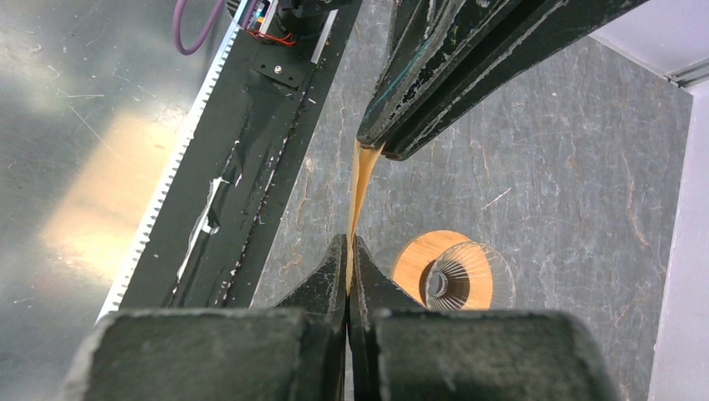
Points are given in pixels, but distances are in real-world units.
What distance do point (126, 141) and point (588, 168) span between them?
73.3 cm

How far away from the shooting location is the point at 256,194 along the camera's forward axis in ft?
1.585

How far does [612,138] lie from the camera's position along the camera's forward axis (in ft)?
2.192

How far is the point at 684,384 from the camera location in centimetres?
59.7

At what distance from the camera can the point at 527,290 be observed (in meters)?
0.583

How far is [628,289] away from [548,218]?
0.212 meters

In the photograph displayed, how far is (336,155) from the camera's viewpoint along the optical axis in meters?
0.521

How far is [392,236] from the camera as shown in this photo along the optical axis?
0.530m

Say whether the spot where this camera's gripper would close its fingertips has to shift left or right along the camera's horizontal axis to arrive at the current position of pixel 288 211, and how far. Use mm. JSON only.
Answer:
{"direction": "left", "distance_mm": 87}

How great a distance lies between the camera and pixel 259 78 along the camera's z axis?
1.630ft

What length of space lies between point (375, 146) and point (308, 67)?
0.444 metres

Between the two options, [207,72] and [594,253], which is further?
[594,253]

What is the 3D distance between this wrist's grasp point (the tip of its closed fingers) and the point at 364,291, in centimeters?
6.1

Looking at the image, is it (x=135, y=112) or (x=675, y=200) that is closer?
(x=135, y=112)

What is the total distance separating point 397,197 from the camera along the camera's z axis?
538 mm

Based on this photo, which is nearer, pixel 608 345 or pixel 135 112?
pixel 135 112

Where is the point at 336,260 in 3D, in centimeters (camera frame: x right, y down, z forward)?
(-0.5, 1.9, 11.3)

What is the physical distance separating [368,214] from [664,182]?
609 mm

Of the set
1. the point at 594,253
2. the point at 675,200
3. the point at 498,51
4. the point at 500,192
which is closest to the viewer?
the point at 498,51

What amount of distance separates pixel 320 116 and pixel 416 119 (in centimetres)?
42.9

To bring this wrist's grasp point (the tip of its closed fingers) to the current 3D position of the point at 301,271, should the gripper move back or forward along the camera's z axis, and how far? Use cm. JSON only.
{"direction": "forward", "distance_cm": 34.0}

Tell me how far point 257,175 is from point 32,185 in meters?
0.255

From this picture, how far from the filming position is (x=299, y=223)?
1.628ft

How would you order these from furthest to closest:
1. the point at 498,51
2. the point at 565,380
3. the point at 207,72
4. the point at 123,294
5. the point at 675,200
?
the point at 675,200, the point at 207,72, the point at 123,294, the point at 498,51, the point at 565,380

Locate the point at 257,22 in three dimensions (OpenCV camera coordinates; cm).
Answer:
(-13.4, -25.1, 50.4)

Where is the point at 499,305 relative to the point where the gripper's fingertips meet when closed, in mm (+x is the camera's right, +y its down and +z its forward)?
(155, 91, 225)

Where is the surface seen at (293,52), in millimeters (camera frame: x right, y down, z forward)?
(-84, -211, 509)
